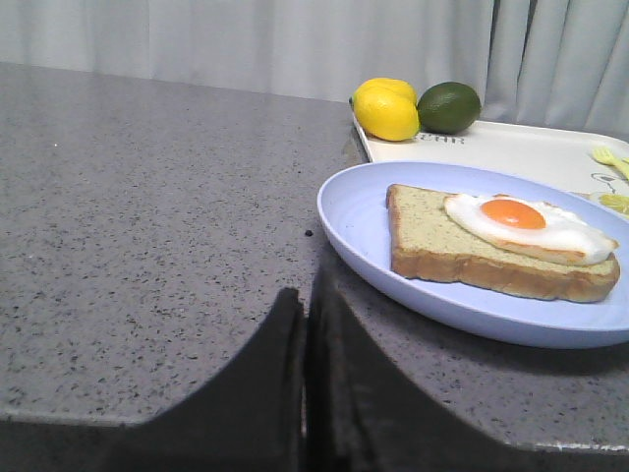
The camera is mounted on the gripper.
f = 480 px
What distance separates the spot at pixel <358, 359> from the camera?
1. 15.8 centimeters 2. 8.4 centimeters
2

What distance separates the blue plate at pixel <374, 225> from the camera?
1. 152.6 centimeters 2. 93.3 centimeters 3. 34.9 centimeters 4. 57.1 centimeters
3

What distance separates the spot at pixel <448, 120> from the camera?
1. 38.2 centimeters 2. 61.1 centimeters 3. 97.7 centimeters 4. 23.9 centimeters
2

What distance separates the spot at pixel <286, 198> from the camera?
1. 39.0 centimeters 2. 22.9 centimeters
1

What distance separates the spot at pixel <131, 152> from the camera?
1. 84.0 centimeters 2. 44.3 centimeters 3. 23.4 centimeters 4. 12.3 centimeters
2

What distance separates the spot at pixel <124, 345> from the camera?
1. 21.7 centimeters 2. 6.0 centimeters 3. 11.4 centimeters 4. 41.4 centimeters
1

